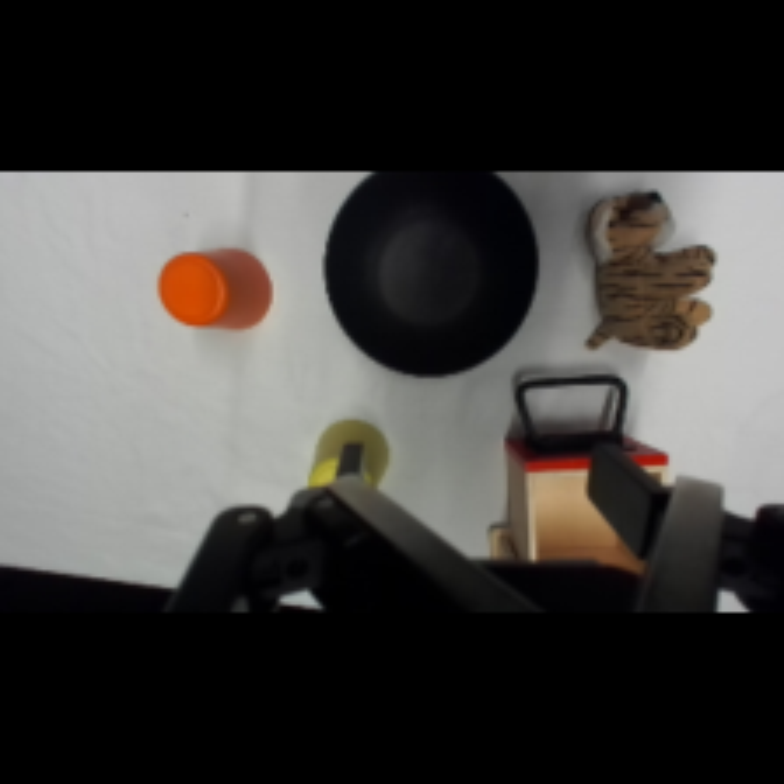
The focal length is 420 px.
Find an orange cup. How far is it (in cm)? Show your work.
Position in the image: (222, 288)
Edge pixels: (159, 288), (271, 288)
Size in pixels = 271 - 159 = 112 px
Real size ≈ 9.7 cm
Distance from the camera = focal length × real size / size in pixels = 420 × 9.7 / 112 = 36.4 cm
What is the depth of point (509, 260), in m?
0.378
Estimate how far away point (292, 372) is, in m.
0.437
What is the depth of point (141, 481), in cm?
47.2
